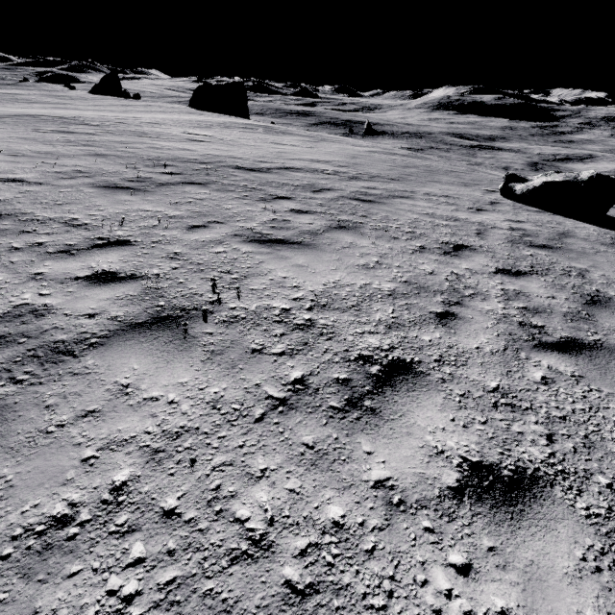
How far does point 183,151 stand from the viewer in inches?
441

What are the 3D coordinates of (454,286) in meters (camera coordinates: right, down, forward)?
(2.07, -0.29, 4.35)

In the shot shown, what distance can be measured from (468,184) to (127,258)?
13.3 metres

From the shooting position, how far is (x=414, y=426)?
2.27 metres

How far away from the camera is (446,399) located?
2.53 metres

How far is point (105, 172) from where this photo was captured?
7.60 metres

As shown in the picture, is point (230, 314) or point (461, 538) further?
point (230, 314)

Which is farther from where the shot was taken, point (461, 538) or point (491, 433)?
point (491, 433)

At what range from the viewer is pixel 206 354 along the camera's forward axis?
2.67 m

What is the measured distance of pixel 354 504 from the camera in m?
1.77

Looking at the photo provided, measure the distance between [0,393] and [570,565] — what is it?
3669 mm

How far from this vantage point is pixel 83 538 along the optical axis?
151 centimetres

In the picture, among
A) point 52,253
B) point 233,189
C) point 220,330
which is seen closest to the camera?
point 220,330

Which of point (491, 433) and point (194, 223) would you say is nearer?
point (491, 433)

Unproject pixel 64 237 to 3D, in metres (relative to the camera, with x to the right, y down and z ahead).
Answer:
(-3.41, -0.98, 4.32)

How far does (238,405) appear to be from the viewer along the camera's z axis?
7.38 ft

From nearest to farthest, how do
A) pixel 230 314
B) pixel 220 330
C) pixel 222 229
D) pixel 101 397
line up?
1. pixel 101 397
2. pixel 220 330
3. pixel 230 314
4. pixel 222 229

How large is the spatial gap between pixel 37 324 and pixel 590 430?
477cm

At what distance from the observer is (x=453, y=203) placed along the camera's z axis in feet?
30.6

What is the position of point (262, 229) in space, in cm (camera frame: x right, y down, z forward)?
(-80, -140, 548)

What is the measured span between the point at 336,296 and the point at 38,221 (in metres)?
4.73

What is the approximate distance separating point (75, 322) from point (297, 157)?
41.0ft

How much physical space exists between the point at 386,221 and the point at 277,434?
18.9 ft
